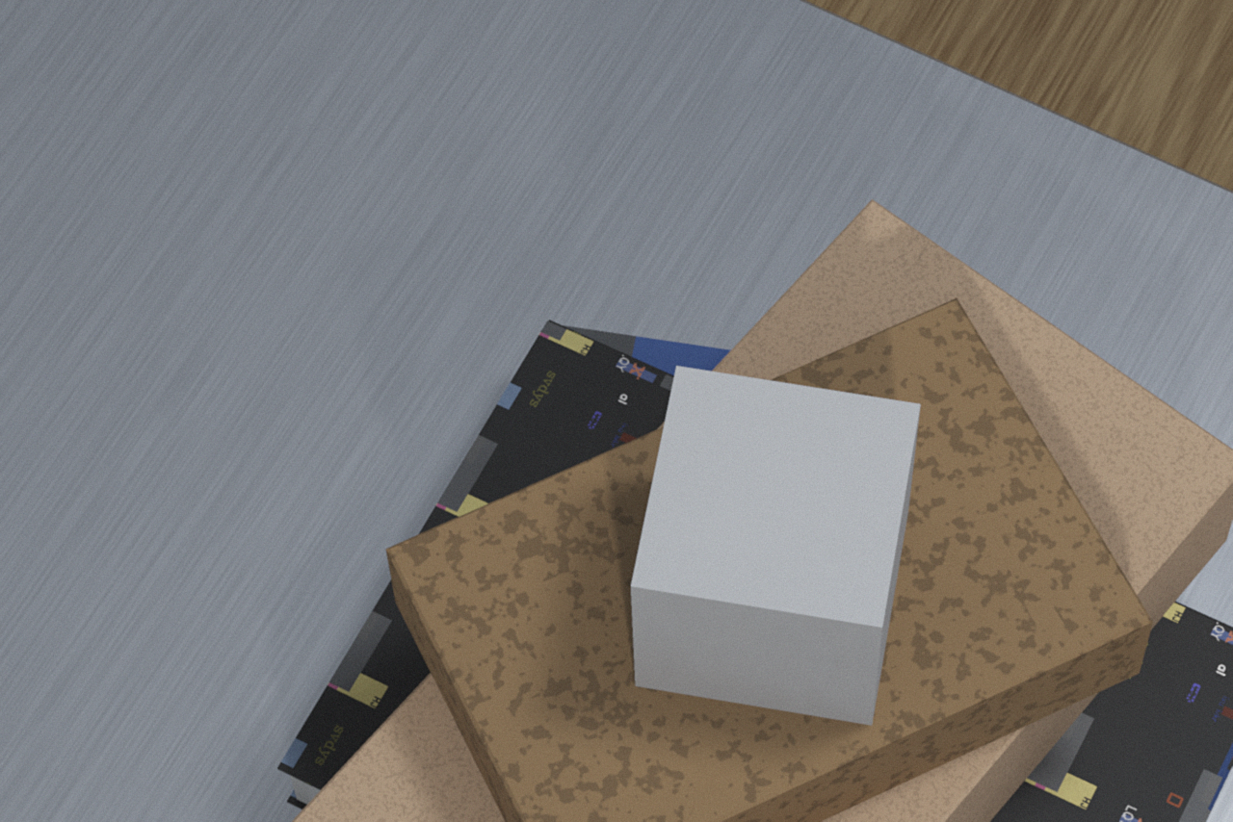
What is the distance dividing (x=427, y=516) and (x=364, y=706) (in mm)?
77

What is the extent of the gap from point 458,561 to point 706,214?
19.9cm

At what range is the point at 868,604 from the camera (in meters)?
0.74

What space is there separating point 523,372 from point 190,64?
155 mm

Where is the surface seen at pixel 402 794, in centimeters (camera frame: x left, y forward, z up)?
(4.8, 81.1, -8.6)

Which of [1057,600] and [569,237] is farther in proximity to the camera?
[569,237]

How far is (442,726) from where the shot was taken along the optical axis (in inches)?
32.22

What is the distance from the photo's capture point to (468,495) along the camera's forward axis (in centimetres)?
89.5

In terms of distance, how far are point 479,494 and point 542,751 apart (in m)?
0.13

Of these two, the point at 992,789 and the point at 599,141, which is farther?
the point at 599,141

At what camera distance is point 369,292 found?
96.4 cm

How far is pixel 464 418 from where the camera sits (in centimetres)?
94.5

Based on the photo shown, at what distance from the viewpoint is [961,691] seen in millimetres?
786

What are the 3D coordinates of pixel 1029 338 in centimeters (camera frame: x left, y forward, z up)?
(-9.9, 86.1, 1.7)

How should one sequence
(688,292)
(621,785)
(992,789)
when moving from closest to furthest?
(621,785), (992,789), (688,292)

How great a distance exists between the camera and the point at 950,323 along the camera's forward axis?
82.9 centimetres

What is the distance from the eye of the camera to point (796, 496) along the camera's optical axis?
0.75m
